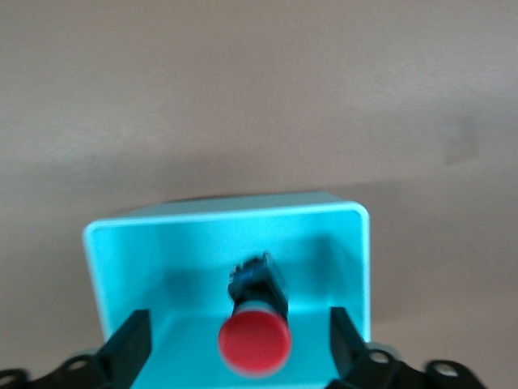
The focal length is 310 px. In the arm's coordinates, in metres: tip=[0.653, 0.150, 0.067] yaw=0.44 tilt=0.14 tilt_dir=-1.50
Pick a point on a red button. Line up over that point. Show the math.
Red button: pixel (253, 341)
Going straight down, the gripper lands at: (241, 316)
Error right in the image ≈ 0.006 m
Error up in the image ≈ -0.010 m
Image right, in the arm's axes = (cos(yaw), sin(yaw)) = (cos(0.44), sin(0.44)) = (0.905, 0.426)
Image up, in the arm's axes = (-sin(yaw), cos(yaw)) = (-0.426, 0.905)
Move = error right × image right + error up × image up = 0.006 × (0.905, 0.426) + (-0.010) × (-0.426, 0.905) = (0.010, -0.006) m
Target = tip + move = (0.653, 0.150) + (0.010, -0.006) = (0.663, 0.144) m
Length of the move = √(0.010² + (-0.006)²) = 0.012 m
Lined up already (within 0.02 m)? 0.012 < 0.02, so yes
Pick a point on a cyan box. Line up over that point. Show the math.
Cyan box: pixel (355, 268)
Going straight down, the gripper lands at: (241, 316)
Error right in the image ≈ 0.062 m
Error up in the image ≈ 0.018 m
Image right, in the arm's axes = (cos(yaw), sin(yaw)) = (cos(0.44), sin(0.44)) = (0.905, 0.426)
Image up, in the arm's axes = (-sin(yaw), cos(yaw)) = (-0.426, 0.905)
Move = error right × image right + error up × image up = 0.062 × (0.905, 0.426) + 0.018 × (-0.426, 0.905) = (0.048, 0.043) m
Target = tip + move = (0.653, 0.150) + (0.048, 0.043) = (0.701, 0.193) m
Length of the move = √(0.048² + 0.043²) = 0.064 m
Lined up already (within 0.02 m)? 0.064 ≥ 0.02, so no
